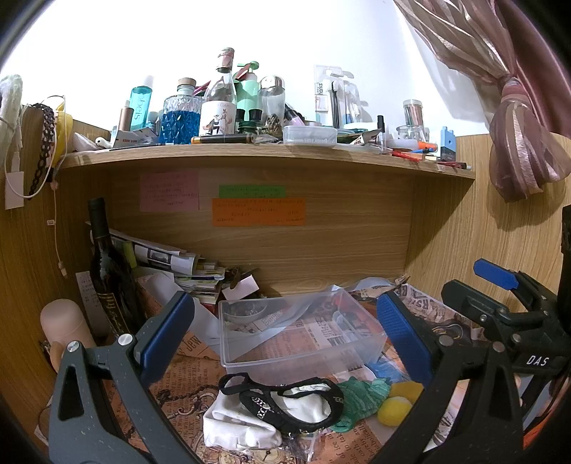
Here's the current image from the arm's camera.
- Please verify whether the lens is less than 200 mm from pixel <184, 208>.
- no
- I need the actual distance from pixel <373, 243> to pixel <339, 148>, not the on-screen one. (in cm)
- 35.5 cm
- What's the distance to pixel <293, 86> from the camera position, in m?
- 0.447 m
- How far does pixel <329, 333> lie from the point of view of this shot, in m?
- 0.413 m
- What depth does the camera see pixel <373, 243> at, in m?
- 0.555 m
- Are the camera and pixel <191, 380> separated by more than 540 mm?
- no
